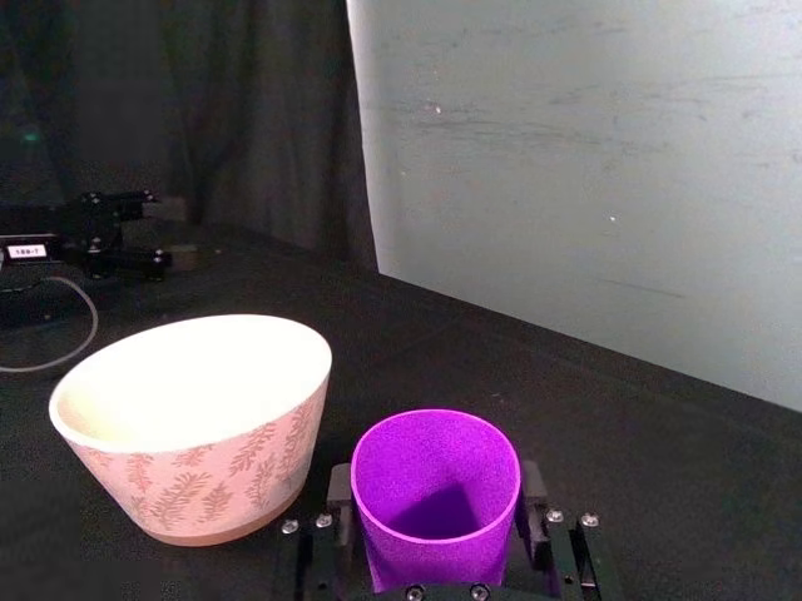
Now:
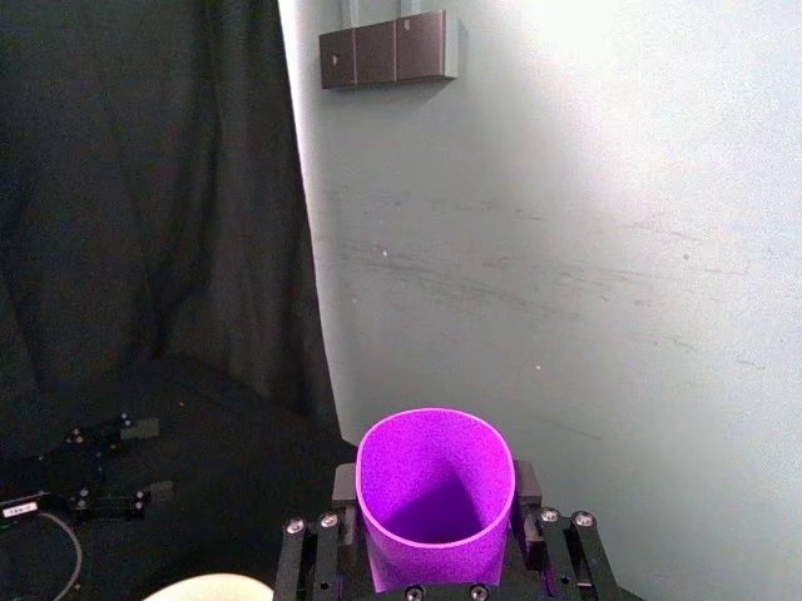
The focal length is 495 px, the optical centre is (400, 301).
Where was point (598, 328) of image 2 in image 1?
[691, 157]
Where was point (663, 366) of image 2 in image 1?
[774, 192]
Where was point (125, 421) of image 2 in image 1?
[148, 196]
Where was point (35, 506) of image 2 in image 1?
[44, 251]
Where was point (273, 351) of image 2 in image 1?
[316, 227]
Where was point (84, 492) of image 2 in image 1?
[97, 239]
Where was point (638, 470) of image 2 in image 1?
[730, 328]
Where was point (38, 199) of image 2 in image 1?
[66, 25]
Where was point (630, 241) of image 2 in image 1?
[744, 33]
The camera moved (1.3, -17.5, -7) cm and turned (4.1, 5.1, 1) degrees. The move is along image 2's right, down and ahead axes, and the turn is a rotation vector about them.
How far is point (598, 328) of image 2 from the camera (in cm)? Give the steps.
In image 1: (691, 157)
Lens distortion: small
Without the rotation = (691, 157) rotated by (-4.1, -5.1, -1) degrees = (628, 196)
Disparity in y = 196 - 328 = -132 px
Pixels from centre = 196 - 301 = -105 px
Depth = (focal length * move down - pixels from centre * move ahead) / disparity = (495 * (-17.5) - (-105) * (-7)) / (-132) = (-8662.5 - 735) / (-132) = -9397.5 / (-132) = 71.2 cm
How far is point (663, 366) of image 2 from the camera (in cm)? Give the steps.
In image 1: (774, 192)
Lens distortion: small
Without the rotation = (774, 192) rotated by (-4.1, -5.1, -1) degrees = (703, 228)
Disparity in y = 228 - 366 = -138 px
Pixels from centre = 228 - 301 = -73 px
Depth = (focal length * move down - pixels from centre * move ahead) / disparity = (495 * (-17.5) - (-73) * (-7)) / (-138) = (-8662.5 - 511) / (-138) = -9173.5 / (-138) = 66.5 cm
